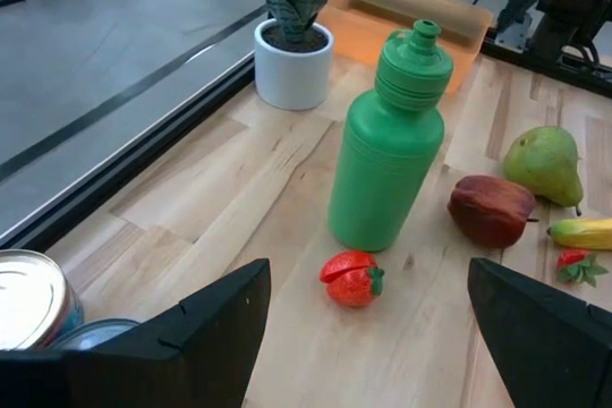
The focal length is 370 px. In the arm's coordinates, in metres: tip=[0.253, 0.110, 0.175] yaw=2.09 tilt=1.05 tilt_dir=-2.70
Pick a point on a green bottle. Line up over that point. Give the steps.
Green bottle: pixel (394, 122)
Spot straight below the gripper: below the image
Offset right in the image ≈ 0.034 m
Offset up in the image ≈ 0.142 m
Image right, in the arm's axes = (cos(yaw), sin(yaw)) = (cos(2.09), sin(2.09)) = (-0.496, 0.868)
Image up, in the arm's axes = (-sin(yaw), cos(yaw)) = (-0.868, -0.496)
Move = offset right · image right + offset up · image up = 0.034 · (-0.496, 0.868) + 0.142 · (-0.868, -0.496) = (-0.140, -0.041) m
Goal = tip + move = (0.253, 0.110) + (-0.140, -0.041) = (0.113, 0.069) m
Length of the move = √((-0.140)² + (-0.041)²) = 0.146 m
Lined up before the move (within 0.02 m)? 0.146 ≥ 0.02, so no
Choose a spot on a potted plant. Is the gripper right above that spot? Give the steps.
Potted plant: pixel (294, 41)
Spot straight below the gripper: below the image
Offset right in the image ≈ -0.047 m
Offset up in the image ≈ 0.373 m
Image right, in the arm's axes = (cos(yaw), sin(yaw)) = (cos(2.09), sin(2.09)) = (-0.496, 0.868)
Image up, in the arm's axes = (-sin(yaw), cos(yaw)) = (-0.868, -0.496)
Move = offset right · image right + offset up · image up = -0.047 · (-0.496, 0.868) + 0.373 · (-0.868, -0.496) = (-0.300, -0.226) m
Goal = tip + move = (0.253, 0.110) + (-0.300, -0.226) = (-0.047, -0.116) m
Length of the move = √((-0.300)² + (-0.226)²) = 0.376 m
Lined up (within 0.02 m)? 0.376 ≥ 0.02, so no
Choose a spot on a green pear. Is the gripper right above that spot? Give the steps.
Green pear: pixel (541, 160)
Spot straight below the gripper: below the image
Offset right in the image ≈ 0.225 m
Offset up in the image ≈ 0.231 m
Image right, in the arm's axes = (cos(yaw), sin(yaw)) = (cos(2.09), sin(2.09)) = (-0.496, 0.868)
Image up, in the arm's axes = (-sin(yaw), cos(yaw)) = (-0.868, -0.496)
Move = offset right · image right + offset up · image up = 0.225 · (-0.496, 0.868) + 0.231 · (-0.868, -0.496) = (-0.312, 0.081) m
Goal = tip + move = (0.253, 0.110) + (-0.312, 0.081) = (-0.059, 0.191) m
Length of the move = √((-0.312)² + 0.081²) = 0.322 m
Lined up (within 0.02 m)? 0.322 ≥ 0.02, so no
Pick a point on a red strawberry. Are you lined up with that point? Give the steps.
Red strawberry: pixel (578, 270)
Spot straight below the gripper: below the image
Offset right in the image ≈ 0.235 m
Offset up in the image ≈ 0.115 m
Image right, in the arm's axes = (cos(yaw), sin(yaw)) = (cos(2.09), sin(2.09)) = (-0.496, 0.868)
Image up, in the arm's axes = (-sin(yaw), cos(yaw)) = (-0.868, -0.496)
Move = offset right · image right + offset up · image up = 0.235 · (-0.496, 0.868) + 0.115 · (-0.868, -0.496) = (-0.216, 0.147) m
Goal = tip + move = (0.253, 0.110) + (-0.216, 0.147) = (0.037, 0.257) m
Length of the move = √((-0.216)² + 0.147²) = 0.261 m
Lined up (within 0.02 m)? 0.261 ≥ 0.02, so no
